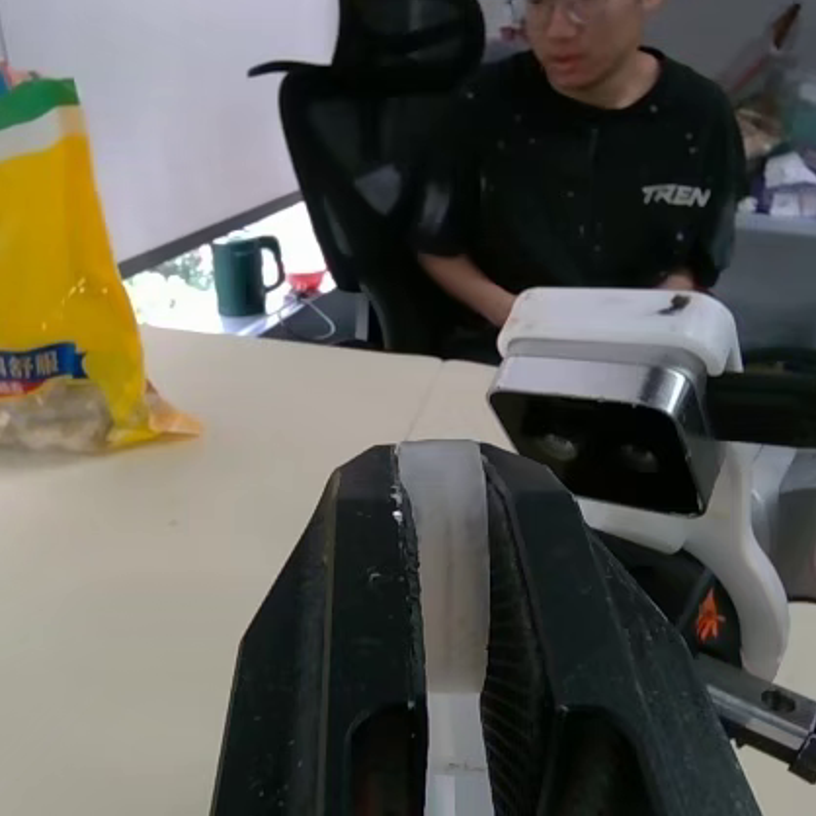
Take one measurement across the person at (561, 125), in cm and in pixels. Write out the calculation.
Physical span ≈ 41.1 cm
Endpoints: (405, 153), (726, 96)
Span in the image = sqrt((726 - 405)^2 + (153 - 96)^2) = 326 px
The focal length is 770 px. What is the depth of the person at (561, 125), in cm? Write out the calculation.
Distance = focal length * physical span / span in the image = 770 * 41.1 / 326 = 97.1 cm
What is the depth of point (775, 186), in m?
1.451
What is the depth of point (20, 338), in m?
0.494
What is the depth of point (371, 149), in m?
1.041
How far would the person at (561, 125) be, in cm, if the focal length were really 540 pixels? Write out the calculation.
Distance = focal length * physical span / span in the image = 540 * 41.1 / 326 = 68.1 cm
